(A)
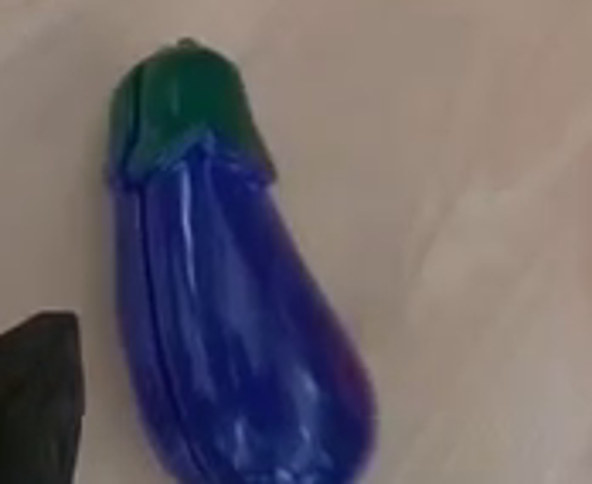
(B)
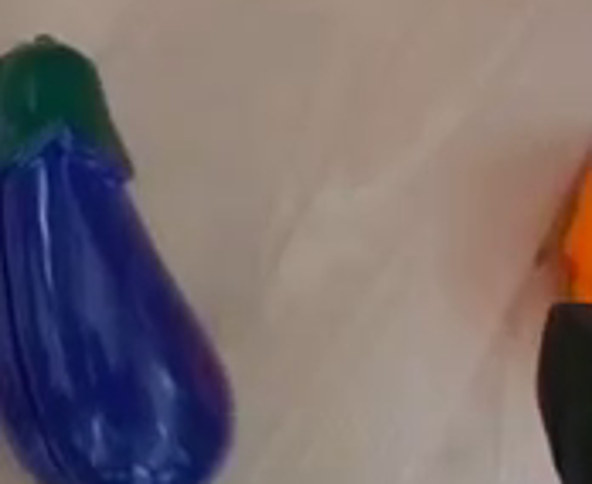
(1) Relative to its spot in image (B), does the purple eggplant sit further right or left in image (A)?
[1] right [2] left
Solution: [1] right
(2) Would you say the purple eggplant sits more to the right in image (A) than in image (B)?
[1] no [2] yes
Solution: [2] yes
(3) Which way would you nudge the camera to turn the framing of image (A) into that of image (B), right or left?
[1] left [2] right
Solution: [2] right
